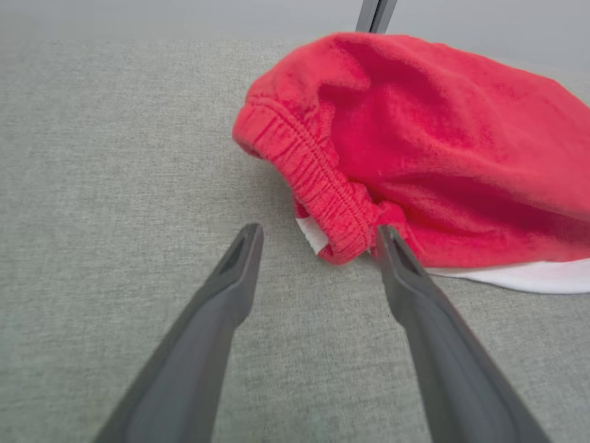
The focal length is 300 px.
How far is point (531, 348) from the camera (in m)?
0.14
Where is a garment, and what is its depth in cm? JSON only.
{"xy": [424, 140], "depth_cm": 12.7}
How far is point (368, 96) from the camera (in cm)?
12.7
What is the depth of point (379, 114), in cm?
12.9
